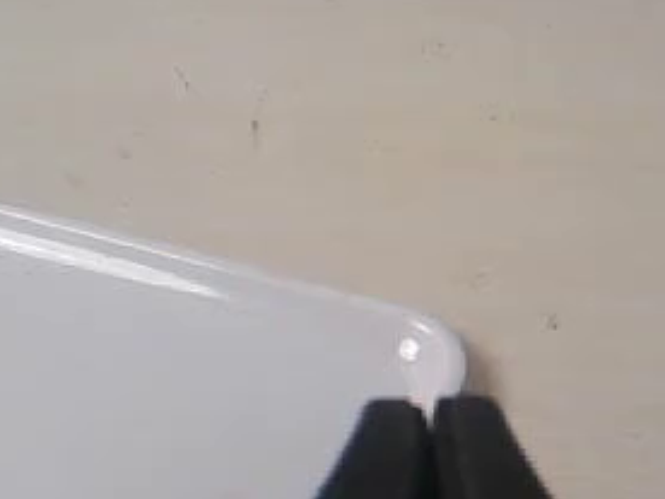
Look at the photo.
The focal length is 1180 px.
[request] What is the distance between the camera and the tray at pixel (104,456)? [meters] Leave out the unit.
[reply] 0.368
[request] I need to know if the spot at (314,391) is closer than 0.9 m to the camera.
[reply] Yes.
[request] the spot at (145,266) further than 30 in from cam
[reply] No.
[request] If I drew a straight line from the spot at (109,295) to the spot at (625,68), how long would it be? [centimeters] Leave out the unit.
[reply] 27.7
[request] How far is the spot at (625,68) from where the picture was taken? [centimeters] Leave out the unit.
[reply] 56.4
